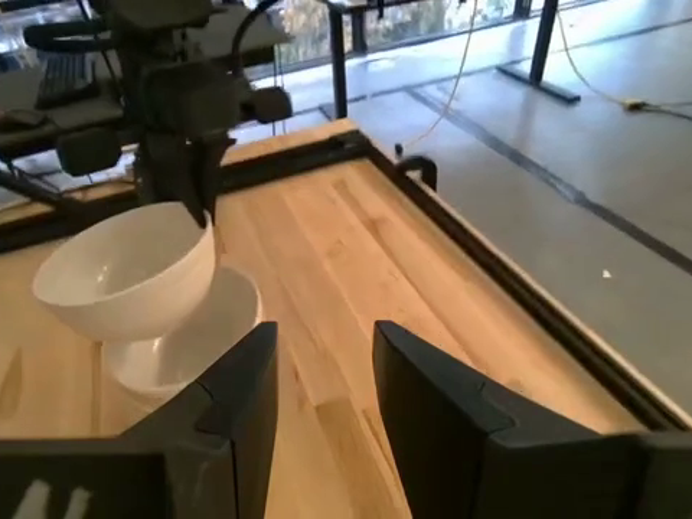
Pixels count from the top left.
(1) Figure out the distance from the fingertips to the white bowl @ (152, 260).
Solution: The white bowl @ (152, 260) is 395 millimeters away.
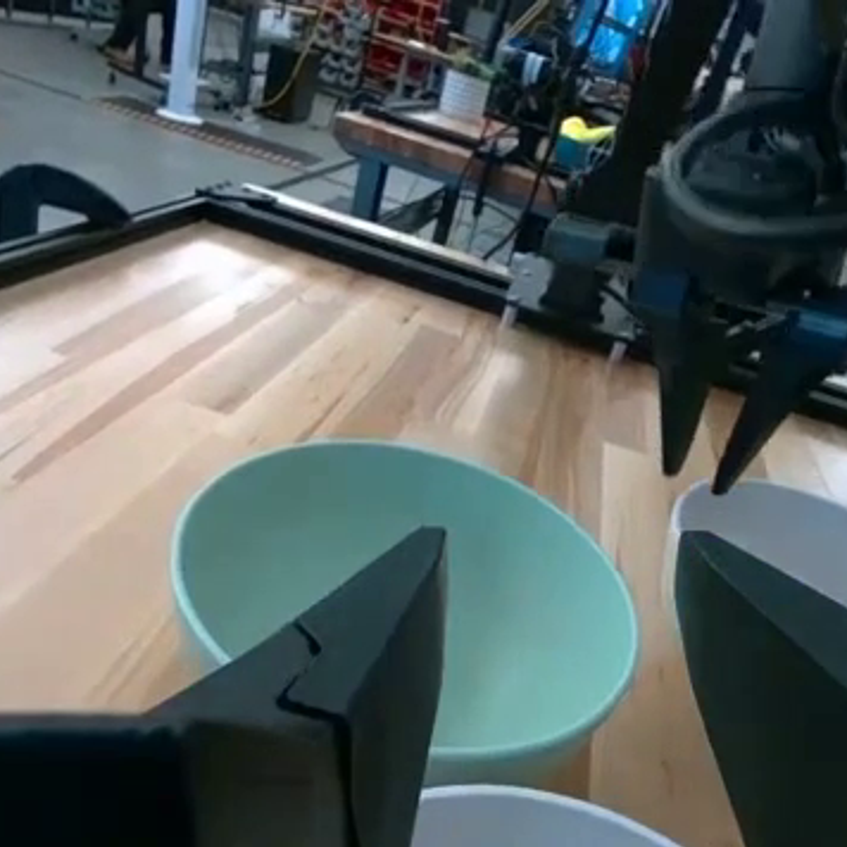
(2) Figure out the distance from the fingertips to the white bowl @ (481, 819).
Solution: The white bowl @ (481, 819) is 101 millimeters away.
